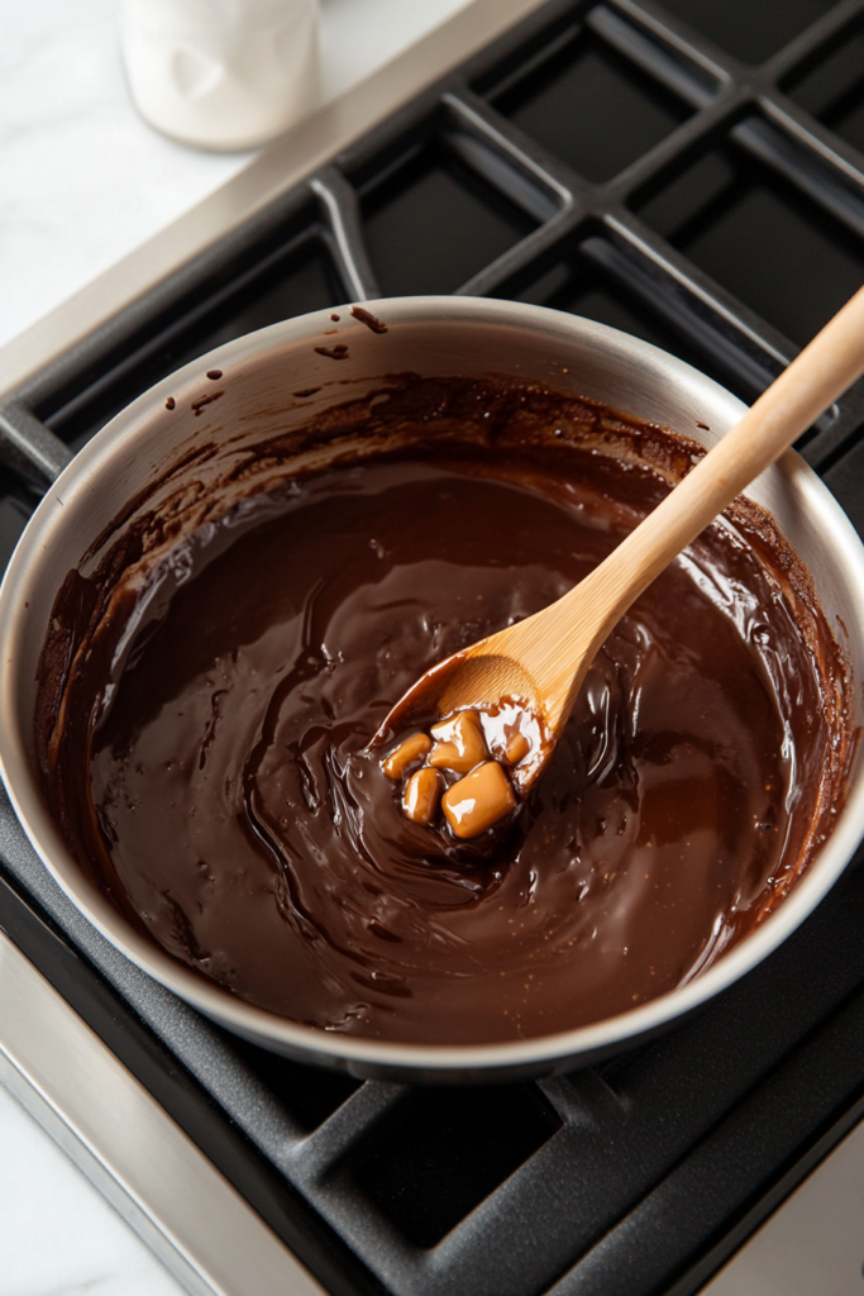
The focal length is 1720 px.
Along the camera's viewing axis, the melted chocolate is 45.2 cm out.
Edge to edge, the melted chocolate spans 21.5 cm.
